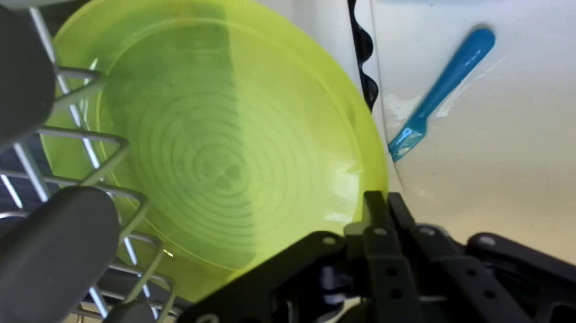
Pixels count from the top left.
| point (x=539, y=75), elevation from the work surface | 0.0 inches |
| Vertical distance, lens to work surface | 13.7 inches |
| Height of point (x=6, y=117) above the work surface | 10.9 inches |
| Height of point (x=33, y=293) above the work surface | 11.7 inches |
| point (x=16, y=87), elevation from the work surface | 10.7 inches |
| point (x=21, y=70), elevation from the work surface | 10.5 inches |
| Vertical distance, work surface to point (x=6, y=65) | 10.7 inches |
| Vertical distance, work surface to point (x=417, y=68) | 0.0 inches |
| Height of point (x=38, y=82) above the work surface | 10.4 inches |
